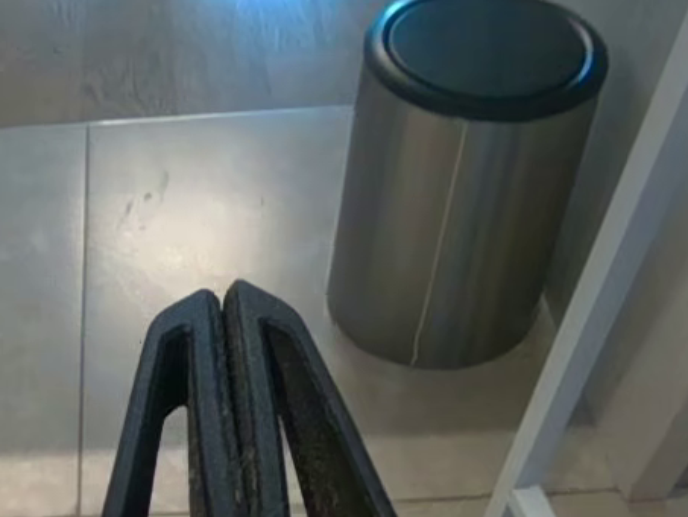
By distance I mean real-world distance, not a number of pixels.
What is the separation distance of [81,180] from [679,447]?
726 mm

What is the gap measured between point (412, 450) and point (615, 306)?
0.383 meters

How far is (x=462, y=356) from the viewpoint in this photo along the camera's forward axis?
1.018 meters

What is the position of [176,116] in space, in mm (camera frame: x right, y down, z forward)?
(-226, -187, 1285)

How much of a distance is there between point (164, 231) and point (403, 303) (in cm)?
31.3

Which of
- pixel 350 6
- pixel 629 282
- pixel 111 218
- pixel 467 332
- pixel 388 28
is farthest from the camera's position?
pixel 350 6

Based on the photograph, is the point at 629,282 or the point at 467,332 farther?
the point at 467,332

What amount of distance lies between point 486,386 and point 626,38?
344 millimetres

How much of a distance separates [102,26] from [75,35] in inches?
1.72

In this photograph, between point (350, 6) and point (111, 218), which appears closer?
point (111, 218)

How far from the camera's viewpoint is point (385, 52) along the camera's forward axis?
0.888 metres

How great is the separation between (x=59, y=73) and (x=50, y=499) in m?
0.699

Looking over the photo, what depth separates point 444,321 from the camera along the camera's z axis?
0.985 meters

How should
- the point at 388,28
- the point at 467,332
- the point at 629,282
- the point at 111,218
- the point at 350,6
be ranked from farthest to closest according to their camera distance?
the point at 350,6 → the point at 111,218 → the point at 467,332 → the point at 388,28 → the point at 629,282

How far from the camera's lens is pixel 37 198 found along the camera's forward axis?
114.9 centimetres

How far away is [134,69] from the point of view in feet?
4.454

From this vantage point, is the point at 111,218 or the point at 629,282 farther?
the point at 111,218

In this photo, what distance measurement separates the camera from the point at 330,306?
105.3cm

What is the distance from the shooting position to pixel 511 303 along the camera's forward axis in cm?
99.6

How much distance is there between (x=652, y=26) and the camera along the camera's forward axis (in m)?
0.852

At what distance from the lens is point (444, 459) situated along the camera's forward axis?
0.937 metres

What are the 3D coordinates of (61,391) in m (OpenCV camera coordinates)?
(-0.288, 0.135, 0.943)

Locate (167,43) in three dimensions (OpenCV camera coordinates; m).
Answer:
(-0.260, -0.309, 1.411)
